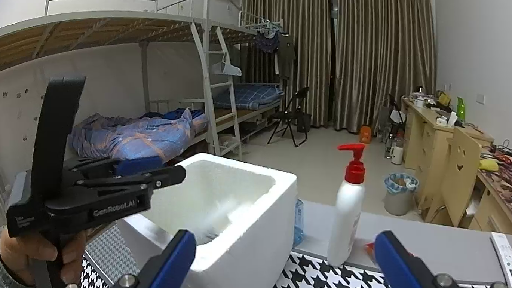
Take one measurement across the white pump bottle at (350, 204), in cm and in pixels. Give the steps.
Actual span ≈ 3.8 cm
Endpoints: (335, 203), (362, 205)
Span in pixels = √((362 − 335)² + (205 − 203)²) = 27 px
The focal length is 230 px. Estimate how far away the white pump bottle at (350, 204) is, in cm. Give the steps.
Depth = focal length × actual span ÷ span in pixels = 230 × 3.8 ÷ 27 = 32.4 cm
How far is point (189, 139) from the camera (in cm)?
157.3
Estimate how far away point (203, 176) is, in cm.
33.5
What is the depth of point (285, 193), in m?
0.261
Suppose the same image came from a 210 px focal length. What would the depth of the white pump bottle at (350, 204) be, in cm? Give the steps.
Depth = focal length × actual span ÷ span in pixels = 210 × 3.8 ÷ 27 = 29.6 cm
